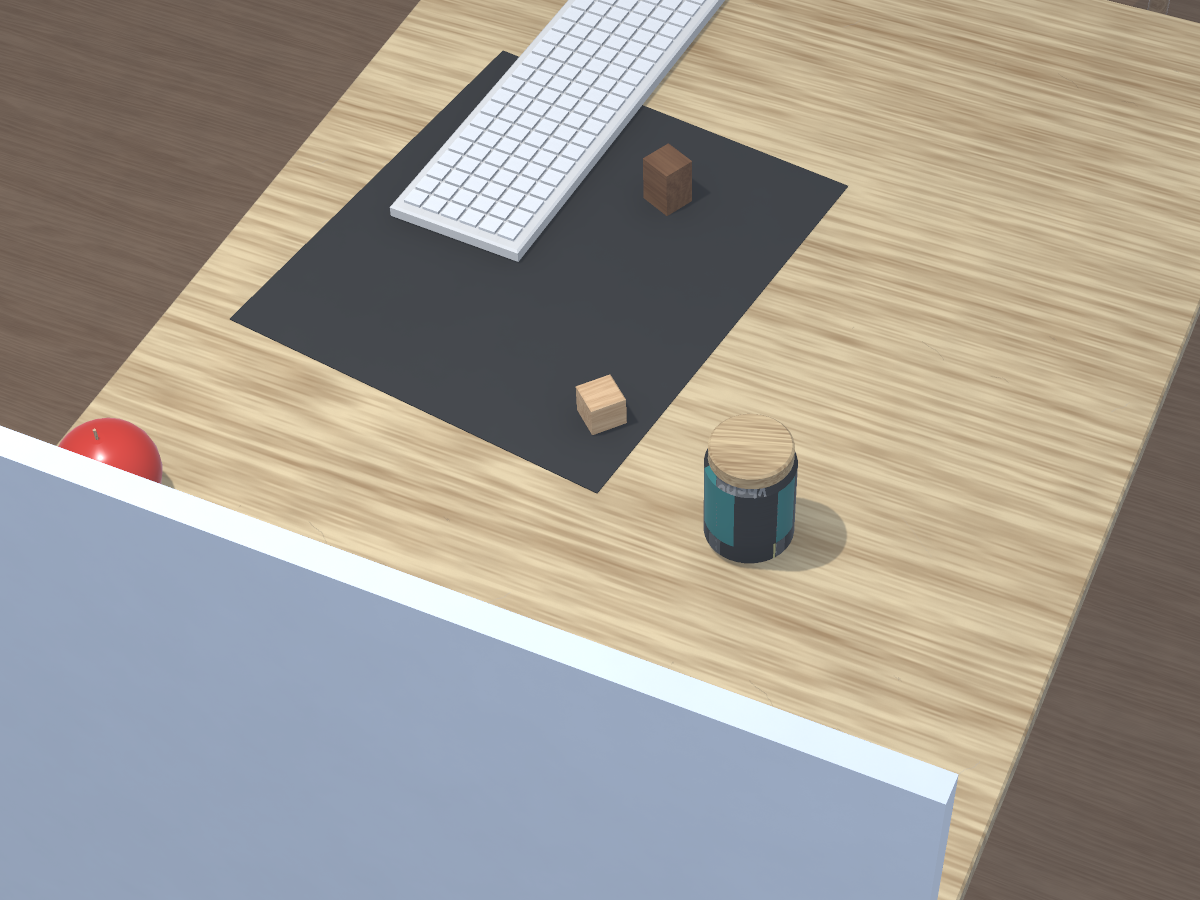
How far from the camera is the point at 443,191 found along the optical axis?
1935 millimetres

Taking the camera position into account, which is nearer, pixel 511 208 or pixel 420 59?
pixel 511 208

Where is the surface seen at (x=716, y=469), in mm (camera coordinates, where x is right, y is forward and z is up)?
(86, 1612, -14)

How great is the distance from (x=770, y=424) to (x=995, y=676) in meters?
0.247

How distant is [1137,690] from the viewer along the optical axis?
7.835ft

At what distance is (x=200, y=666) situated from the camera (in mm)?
1398

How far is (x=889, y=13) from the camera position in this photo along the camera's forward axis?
210.5 cm

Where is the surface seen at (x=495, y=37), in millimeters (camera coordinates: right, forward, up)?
(-100, 2101, 395)

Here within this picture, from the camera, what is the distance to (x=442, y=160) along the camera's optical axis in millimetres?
1962

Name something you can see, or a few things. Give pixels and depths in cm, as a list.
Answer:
- jar [750,488]: 160.7 cm
- cube [601,404]: 174.7 cm

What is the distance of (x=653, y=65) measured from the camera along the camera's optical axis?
204.1 cm

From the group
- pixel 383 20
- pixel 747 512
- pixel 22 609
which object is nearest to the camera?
pixel 22 609

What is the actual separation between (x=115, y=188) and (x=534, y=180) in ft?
3.911

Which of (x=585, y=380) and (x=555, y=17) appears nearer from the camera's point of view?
(x=585, y=380)

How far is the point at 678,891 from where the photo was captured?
1333 mm

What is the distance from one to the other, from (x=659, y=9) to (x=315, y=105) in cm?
107.9

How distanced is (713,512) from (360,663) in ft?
1.380

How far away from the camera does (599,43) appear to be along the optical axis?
2.062 metres
